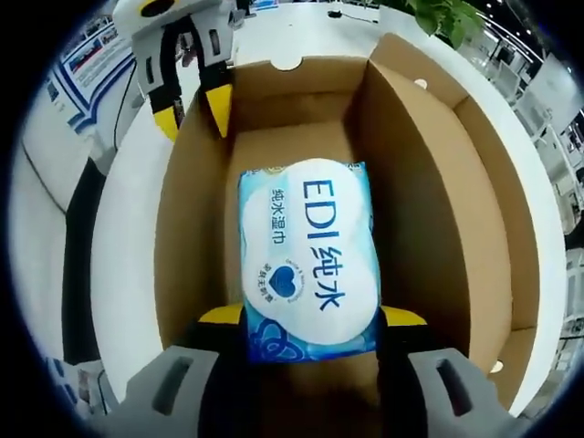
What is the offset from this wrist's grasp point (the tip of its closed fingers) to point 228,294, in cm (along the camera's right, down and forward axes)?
(-7.9, 0.7, 2.2)

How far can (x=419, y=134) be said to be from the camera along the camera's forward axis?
0.095m

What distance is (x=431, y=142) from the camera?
9.4 cm

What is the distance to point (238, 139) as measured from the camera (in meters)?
0.198

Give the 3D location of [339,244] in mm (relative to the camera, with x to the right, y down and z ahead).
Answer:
(18, 12, 103)

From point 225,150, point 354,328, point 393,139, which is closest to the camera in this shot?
point 354,328

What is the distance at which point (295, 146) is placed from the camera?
19.4cm

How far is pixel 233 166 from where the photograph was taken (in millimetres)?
187

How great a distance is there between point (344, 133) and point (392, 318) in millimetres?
190

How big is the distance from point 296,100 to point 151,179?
0.682 feet

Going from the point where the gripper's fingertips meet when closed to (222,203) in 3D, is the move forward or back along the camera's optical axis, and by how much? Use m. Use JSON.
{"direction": "forward", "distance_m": 0.040}

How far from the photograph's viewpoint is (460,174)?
0.325ft

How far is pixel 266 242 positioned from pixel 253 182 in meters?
0.042

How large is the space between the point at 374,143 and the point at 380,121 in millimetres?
22

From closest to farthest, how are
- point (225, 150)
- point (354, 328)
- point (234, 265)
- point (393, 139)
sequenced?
1. point (354, 328)
2. point (393, 139)
3. point (234, 265)
4. point (225, 150)

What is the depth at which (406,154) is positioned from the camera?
0.112m

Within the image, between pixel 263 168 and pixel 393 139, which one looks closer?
pixel 393 139

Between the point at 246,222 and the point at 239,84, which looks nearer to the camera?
the point at 246,222

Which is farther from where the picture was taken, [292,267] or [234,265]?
[234,265]

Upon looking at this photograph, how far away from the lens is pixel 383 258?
0.519 feet

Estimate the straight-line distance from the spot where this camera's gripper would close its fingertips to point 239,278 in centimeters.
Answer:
7.4

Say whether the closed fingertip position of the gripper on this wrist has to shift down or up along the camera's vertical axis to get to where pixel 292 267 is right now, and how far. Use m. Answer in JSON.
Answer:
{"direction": "up", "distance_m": 0.032}

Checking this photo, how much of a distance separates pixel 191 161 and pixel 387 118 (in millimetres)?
150

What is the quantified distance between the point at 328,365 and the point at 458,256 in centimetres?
13.3

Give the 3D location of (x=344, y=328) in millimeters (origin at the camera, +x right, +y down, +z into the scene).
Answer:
(20, 56, 90)

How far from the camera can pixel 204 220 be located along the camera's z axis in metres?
0.133

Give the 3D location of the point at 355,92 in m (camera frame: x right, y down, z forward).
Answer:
(0.050, -0.132, 0.159)
